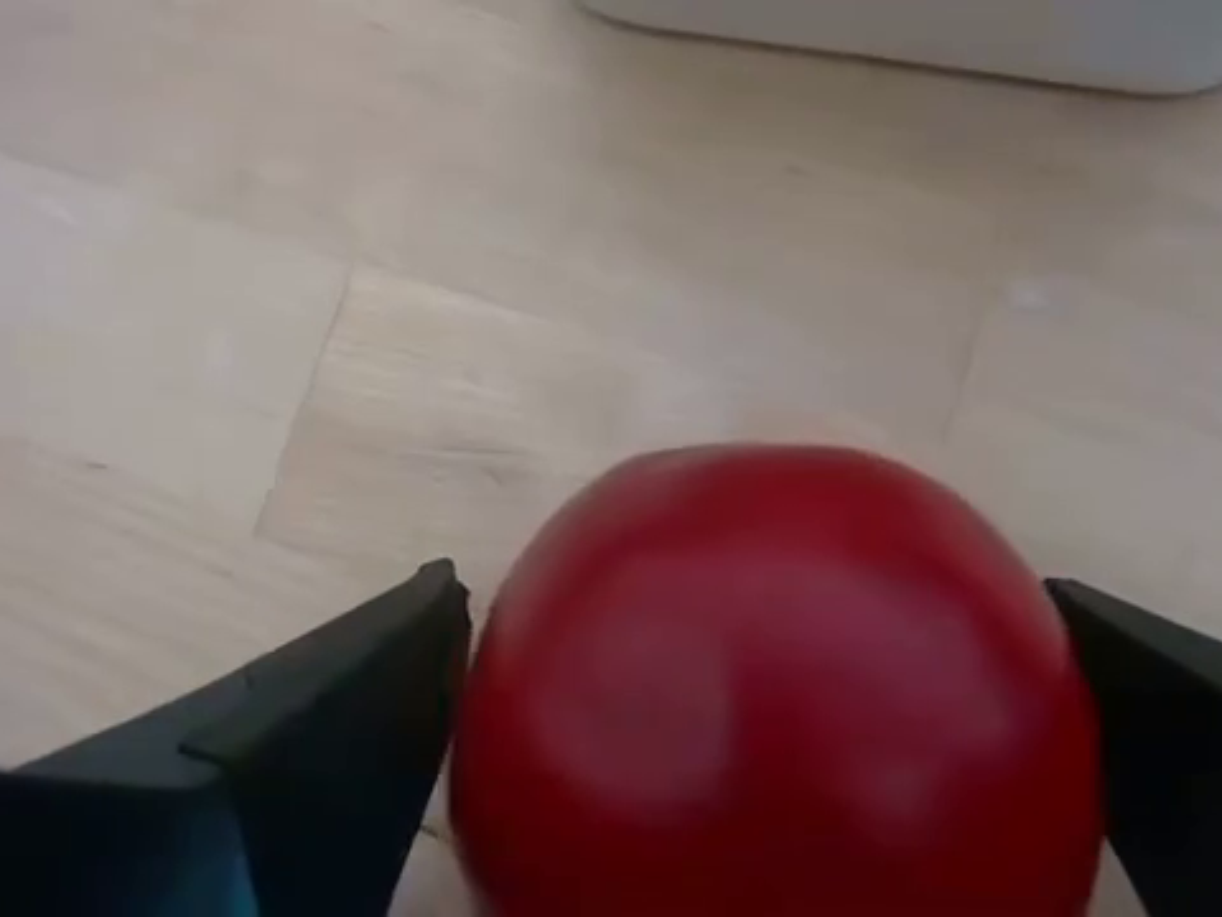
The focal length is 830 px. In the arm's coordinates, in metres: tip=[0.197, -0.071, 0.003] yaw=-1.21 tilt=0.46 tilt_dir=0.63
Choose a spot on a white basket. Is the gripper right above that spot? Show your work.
White basket: at (1136, 47)
Where the gripper would land: (767, 605)
Gap right in the image ≈ 0.051 m
Gap up in the image ≈ 0.077 m
Image right, in the arm's axes = (cos(yaw), sin(yaw)) = (cos(-1.21), sin(-1.21)) = (0.353, -0.936)
Image up, in the arm's axes = (-sin(yaw), cos(yaw)) = (0.936, 0.353)
Move = gap right × image right + gap up × image up = 0.051 × (0.353, -0.936) + 0.077 × (0.936, 0.353) = (0.090, -0.021) m
Target = tip + move = (0.197, -0.071) + (0.090, -0.021) = (0.287, -0.092) m
Distance to move = √(0.090² + (-0.021)²) = 0.092 m
Lined up (within 0.02 m)? 0.092 ≥ 0.02, so no
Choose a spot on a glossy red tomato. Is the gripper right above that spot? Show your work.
Glossy red tomato: at (775, 729)
Where the gripper would land: (767, 605)
Gap right in the image ≈ 0.003 m
Gap up in the image ≈ -0.007 m
Image right, in the arm's axes = (cos(yaw), sin(yaw)) = (cos(-1.21), sin(-1.21)) = (0.353, -0.936)
Image up, in the arm's axes = (-sin(yaw), cos(yaw)) = (0.936, 0.353)
Move = gap right × image right + gap up × image up = 0.003 × (0.353, -0.936) + (-0.007) × (0.936, 0.353) = (-0.005, -0.005) m
Target = tip + move = (0.197, -0.071) + (-0.005, -0.005) = (0.192, -0.076) m
Distance to move = √((-0.005)² + (-0.005)²) = 0.007 m
Lined up (within 0.02 m)? 0.007 < 0.02, so yes
